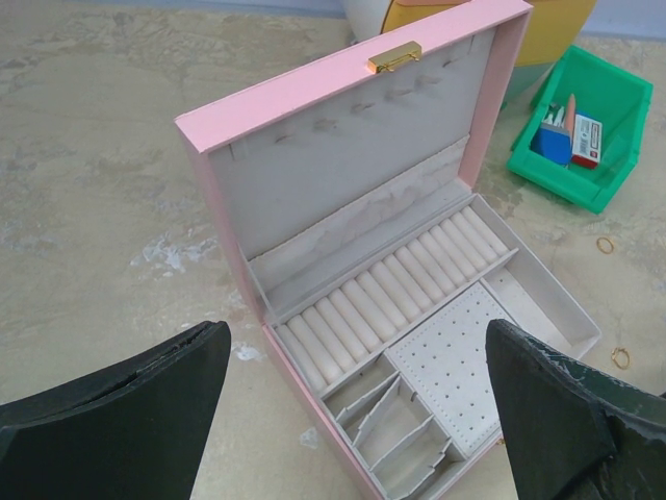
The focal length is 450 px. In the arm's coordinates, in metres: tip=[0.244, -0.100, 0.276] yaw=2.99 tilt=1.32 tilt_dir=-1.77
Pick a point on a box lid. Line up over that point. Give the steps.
Box lid: pixel (306, 140)
Spot straight below the gripper: (318, 412)
Gap right in the picture ≈ -0.024 m
Gap up in the picture ≈ 0.128 m
Picture right, in the arm's axes = (cos(yaw), sin(yaw)) = (cos(2.99), sin(2.99)) = (-0.989, 0.151)
Picture up, in the arm's axes = (-sin(yaw), cos(yaw)) = (-0.151, -0.989)
Move = gap right * picture right + gap up * picture up = -0.024 * (-0.989, 0.151) + 0.128 * (-0.151, -0.989) = (0.004, -0.130) m
New position = tip + move = (0.244, -0.100) + (0.004, -0.130) = (0.248, -0.230) m
Length of the move = sqrt(0.004^2 + (-0.130)^2) = 0.130 m
Already lined up (within 0.02 m)? 0.130 >= 0.02, so no
